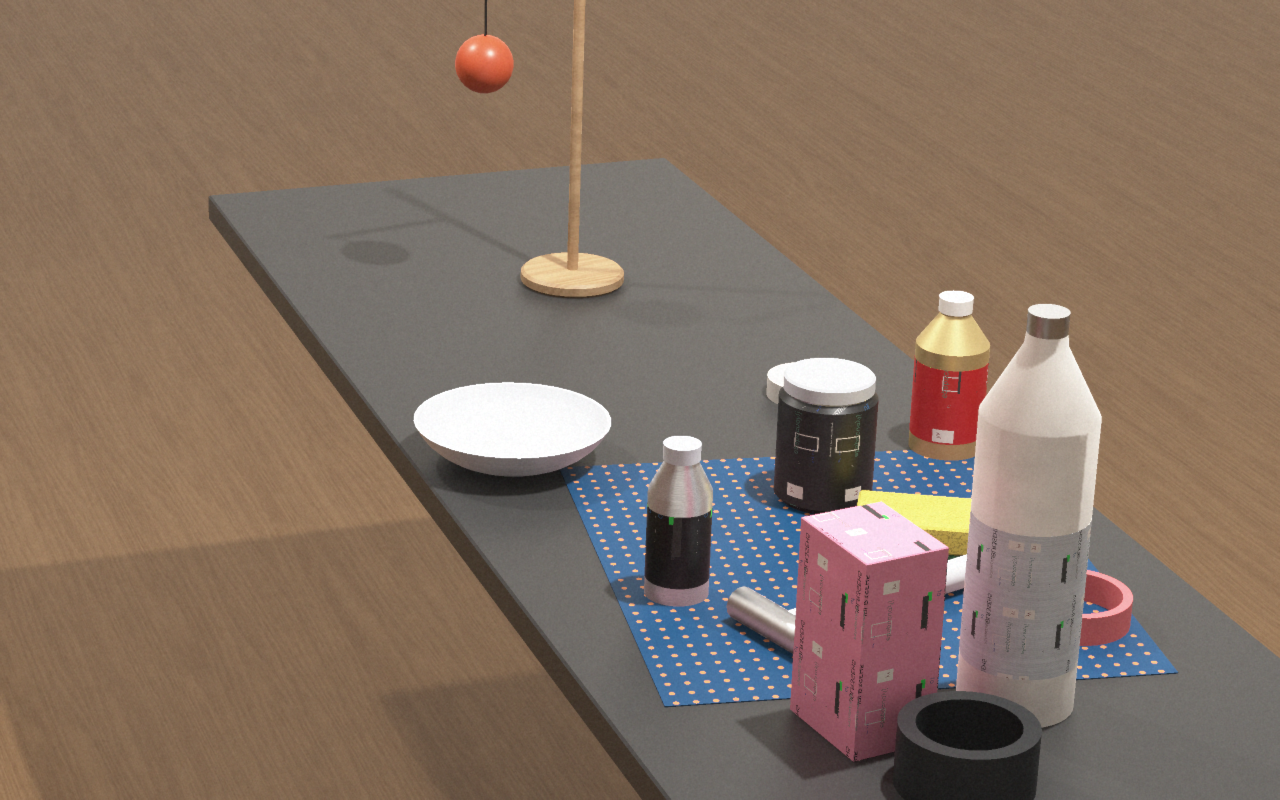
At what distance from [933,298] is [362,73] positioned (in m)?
1.620

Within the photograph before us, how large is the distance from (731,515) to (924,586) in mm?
438

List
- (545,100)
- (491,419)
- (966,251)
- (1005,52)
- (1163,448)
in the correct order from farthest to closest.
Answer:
1. (1005,52)
2. (545,100)
3. (966,251)
4. (1163,448)
5. (491,419)

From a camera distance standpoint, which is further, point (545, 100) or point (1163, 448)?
point (545, 100)

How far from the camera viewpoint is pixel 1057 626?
2.203 meters

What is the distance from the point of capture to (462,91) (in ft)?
19.934

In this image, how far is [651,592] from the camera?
2.405 meters

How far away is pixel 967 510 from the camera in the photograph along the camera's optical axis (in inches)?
99.11

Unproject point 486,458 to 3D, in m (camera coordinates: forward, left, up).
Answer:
(2.573, 0.130, -0.050)

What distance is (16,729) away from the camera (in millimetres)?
3565

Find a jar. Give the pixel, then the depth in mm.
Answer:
(825,434), 2539 mm

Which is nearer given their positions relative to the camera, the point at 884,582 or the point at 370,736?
the point at 884,582

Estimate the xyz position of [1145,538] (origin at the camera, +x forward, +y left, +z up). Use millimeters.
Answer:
(4177, -696, -191)

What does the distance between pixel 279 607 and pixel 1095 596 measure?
5.520 ft

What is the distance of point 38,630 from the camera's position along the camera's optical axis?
380.5cm

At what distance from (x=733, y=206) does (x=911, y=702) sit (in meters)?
3.345

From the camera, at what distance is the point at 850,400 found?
8.316ft

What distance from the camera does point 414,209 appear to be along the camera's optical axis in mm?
3289
